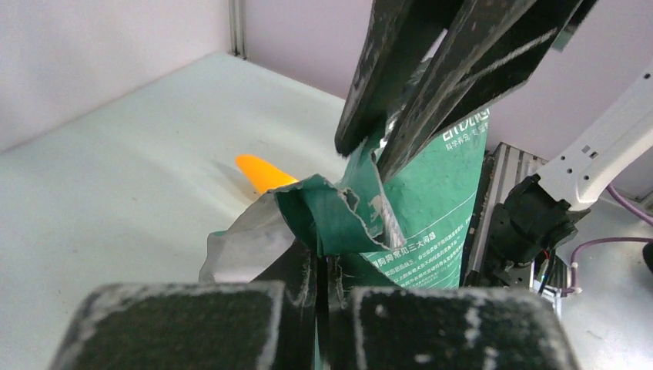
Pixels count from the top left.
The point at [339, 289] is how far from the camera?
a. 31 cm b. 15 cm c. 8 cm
c
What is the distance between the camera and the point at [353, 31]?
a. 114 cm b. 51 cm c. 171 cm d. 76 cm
d
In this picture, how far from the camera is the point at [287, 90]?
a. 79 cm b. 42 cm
a
